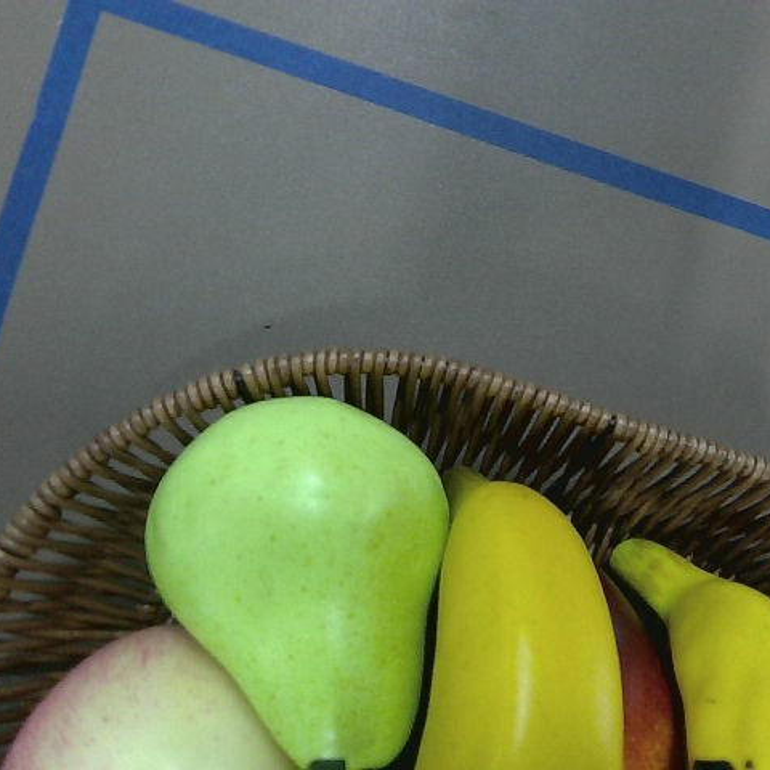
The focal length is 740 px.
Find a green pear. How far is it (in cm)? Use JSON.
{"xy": [297, 528], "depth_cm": 16.3}
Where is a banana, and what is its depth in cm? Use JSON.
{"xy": [761, 693], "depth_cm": 17.6}
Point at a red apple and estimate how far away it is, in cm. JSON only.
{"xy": [653, 714], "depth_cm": 19.1}
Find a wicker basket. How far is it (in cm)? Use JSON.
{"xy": [61, 586], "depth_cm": 20.4}
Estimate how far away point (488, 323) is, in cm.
24.6
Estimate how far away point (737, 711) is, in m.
0.176
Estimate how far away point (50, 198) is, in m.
0.229
